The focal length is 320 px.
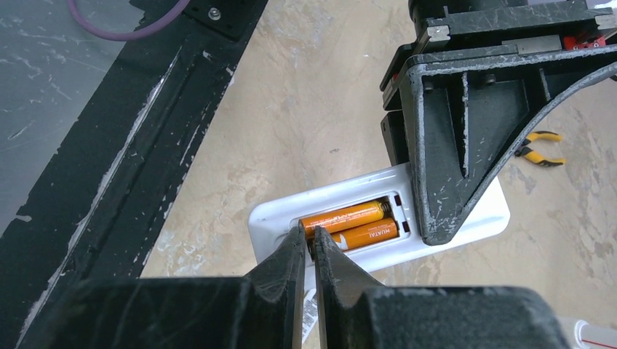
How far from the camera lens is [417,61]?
13.9cm

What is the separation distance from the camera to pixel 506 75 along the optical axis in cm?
14.7

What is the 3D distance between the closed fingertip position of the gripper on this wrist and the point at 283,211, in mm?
20

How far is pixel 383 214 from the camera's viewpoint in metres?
0.162

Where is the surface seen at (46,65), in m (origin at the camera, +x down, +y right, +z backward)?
(-0.108, -0.254, -0.295)

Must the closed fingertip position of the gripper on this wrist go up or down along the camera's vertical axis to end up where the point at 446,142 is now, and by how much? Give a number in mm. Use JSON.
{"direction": "up", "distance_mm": 43}

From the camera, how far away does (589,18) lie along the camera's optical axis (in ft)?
0.463

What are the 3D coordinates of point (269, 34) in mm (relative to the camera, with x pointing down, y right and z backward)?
(-175, -55, -383)

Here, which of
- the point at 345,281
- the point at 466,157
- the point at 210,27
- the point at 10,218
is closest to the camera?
the point at 345,281

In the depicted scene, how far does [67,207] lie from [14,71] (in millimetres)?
135

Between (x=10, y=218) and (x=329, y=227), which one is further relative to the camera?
(x=10, y=218)

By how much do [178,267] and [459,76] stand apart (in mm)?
280

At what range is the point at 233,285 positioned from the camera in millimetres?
34

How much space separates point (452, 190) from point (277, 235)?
0.087 m

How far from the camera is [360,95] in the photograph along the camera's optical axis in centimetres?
40.9

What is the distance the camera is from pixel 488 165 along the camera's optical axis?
15.0 centimetres

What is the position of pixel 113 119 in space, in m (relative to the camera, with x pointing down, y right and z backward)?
(-0.058, -0.195, -0.305)

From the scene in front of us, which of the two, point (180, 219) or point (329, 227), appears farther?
point (180, 219)

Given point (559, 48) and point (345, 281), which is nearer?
point (345, 281)

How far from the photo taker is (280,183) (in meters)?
0.348

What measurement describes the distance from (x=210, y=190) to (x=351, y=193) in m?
0.204

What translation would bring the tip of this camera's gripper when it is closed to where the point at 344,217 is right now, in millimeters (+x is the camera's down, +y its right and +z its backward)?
(-7, 17, -8)

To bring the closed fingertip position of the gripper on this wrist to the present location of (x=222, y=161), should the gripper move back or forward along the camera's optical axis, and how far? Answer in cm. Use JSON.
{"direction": "forward", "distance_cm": 18.4}

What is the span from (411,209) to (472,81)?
2.65 inches

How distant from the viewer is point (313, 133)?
1.229 ft

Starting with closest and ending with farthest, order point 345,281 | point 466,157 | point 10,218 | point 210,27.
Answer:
point 345,281 < point 466,157 < point 10,218 < point 210,27

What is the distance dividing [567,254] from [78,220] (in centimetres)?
63.3
